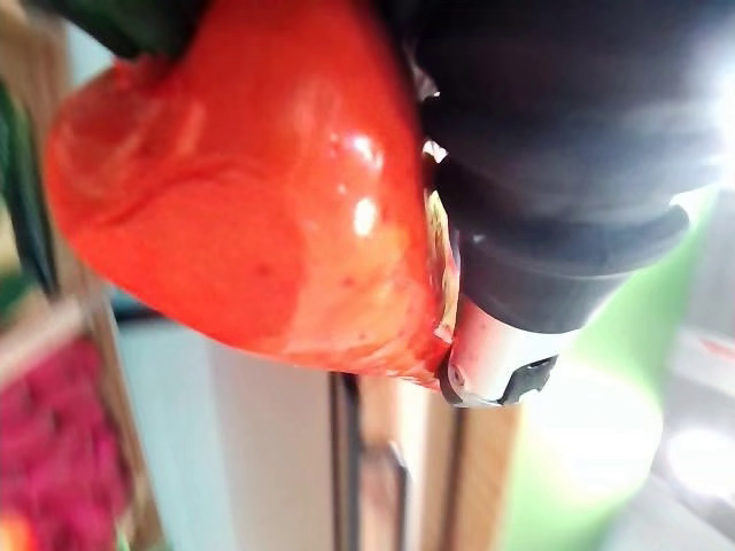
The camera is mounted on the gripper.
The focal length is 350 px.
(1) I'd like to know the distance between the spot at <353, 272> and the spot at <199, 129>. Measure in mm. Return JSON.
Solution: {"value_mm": 48}
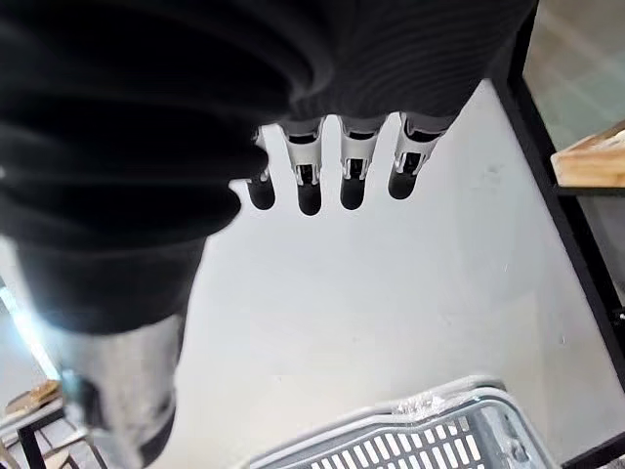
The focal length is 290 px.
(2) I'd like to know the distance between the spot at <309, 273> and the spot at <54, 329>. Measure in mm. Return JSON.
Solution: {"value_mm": 551}
